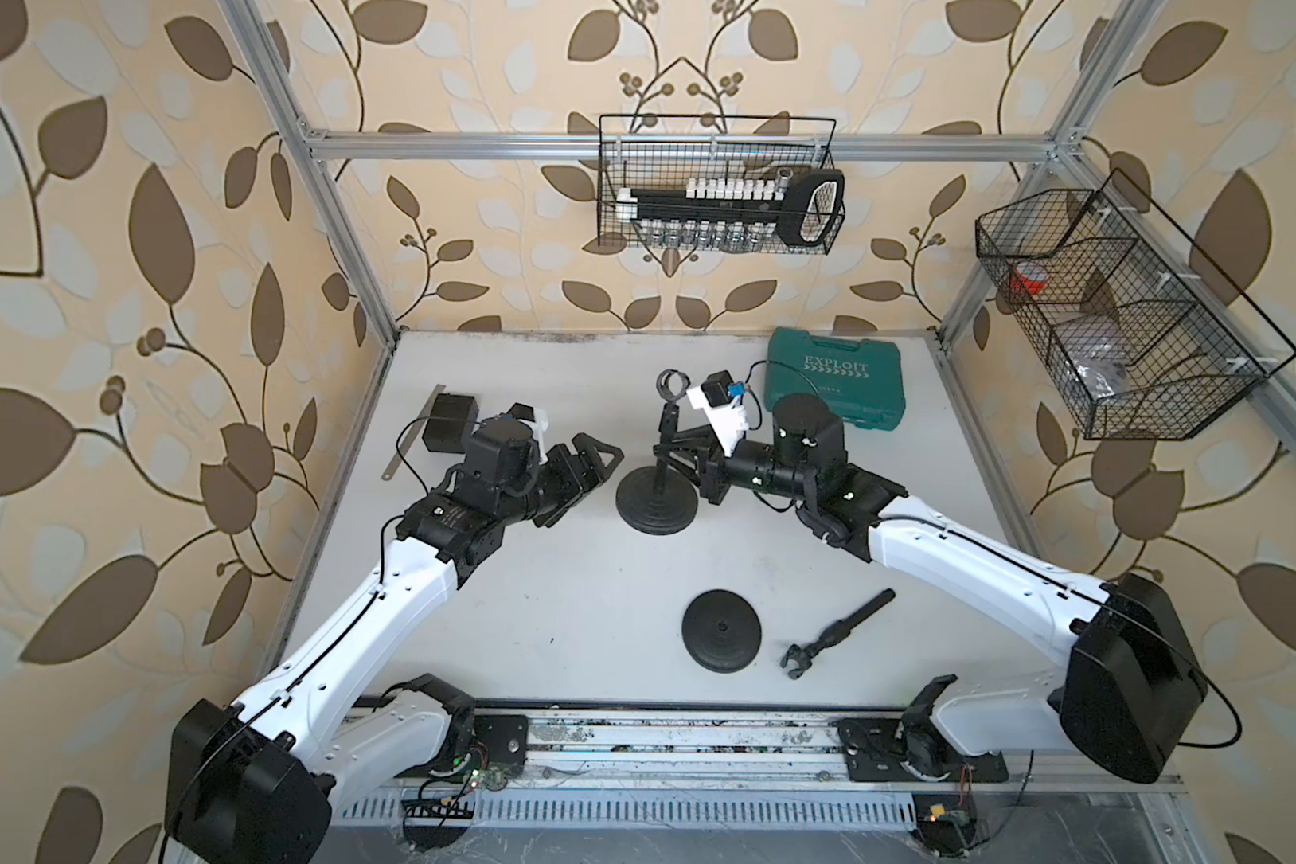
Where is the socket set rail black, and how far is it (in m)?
(704, 213), 0.860 m
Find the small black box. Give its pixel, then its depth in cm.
(450, 412), 106.1 cm
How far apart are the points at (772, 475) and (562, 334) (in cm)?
67.7
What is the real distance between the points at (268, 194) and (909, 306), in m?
1.173
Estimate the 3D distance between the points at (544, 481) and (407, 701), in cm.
27.3
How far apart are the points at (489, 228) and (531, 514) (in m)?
0.617
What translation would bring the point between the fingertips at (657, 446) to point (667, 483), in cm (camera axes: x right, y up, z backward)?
1.6, -5.4, -4.3
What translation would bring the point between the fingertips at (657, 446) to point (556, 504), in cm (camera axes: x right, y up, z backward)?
-12.0, -6.2, 6.2
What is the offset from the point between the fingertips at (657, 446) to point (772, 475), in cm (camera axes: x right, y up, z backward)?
12.7, -2.6, 8.3
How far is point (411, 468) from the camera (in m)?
0.655
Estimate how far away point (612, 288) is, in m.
1.173
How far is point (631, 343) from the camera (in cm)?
122.4
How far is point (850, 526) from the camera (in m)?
0.576
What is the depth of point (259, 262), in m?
0.858
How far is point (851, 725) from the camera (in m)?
0.765
